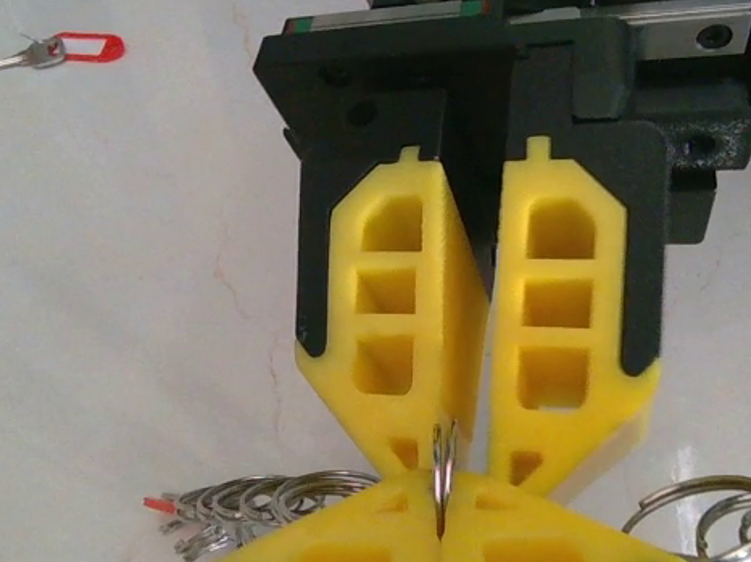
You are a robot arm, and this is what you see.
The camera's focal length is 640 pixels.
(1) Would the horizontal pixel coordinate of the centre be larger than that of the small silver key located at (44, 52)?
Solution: Yes.
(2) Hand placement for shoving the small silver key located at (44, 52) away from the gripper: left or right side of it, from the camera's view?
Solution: Right.
